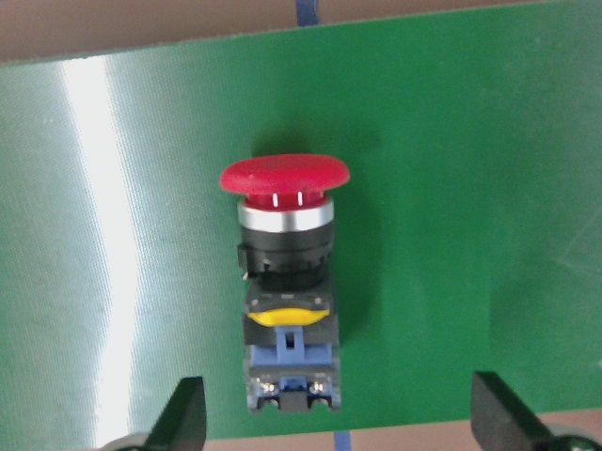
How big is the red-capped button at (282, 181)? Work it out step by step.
Actual size ~ 3.8 cm
Endpoints: (220, 181), (346, 181)
Size in the image = 346 - 220 = 126 px
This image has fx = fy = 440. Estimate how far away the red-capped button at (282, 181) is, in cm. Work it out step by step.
Depth = focal length * actual size / size in the image = 440 * 3.8 / 126 = 13.3 cm
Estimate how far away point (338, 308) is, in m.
0.16
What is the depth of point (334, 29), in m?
0.14
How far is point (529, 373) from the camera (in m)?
0.17
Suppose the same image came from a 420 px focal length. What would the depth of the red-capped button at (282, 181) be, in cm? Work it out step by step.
Depth = focal length * actual size / size in the image = 420 * 3.8 / 126 = 12.7 cm
